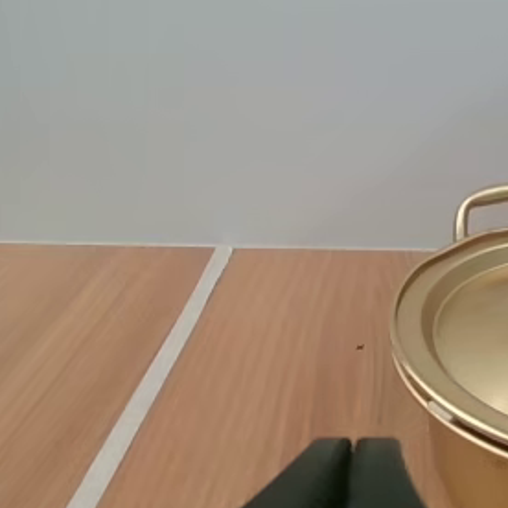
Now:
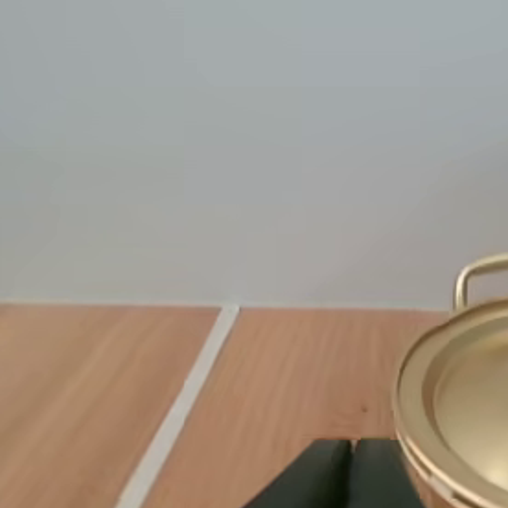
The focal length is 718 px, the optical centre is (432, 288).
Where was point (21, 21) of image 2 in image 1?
out of view
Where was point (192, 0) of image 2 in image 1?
out of view
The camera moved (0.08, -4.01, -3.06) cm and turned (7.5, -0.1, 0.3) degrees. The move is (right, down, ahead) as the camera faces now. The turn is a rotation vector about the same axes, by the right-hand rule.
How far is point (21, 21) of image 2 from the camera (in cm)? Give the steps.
Same point in image 1: out of view, so can't triangulate
Depth: about 45.6 cm
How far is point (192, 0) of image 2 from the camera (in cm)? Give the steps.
Same point in image 1: out of view, so can't triangulate
Depth: about 45.0 cm
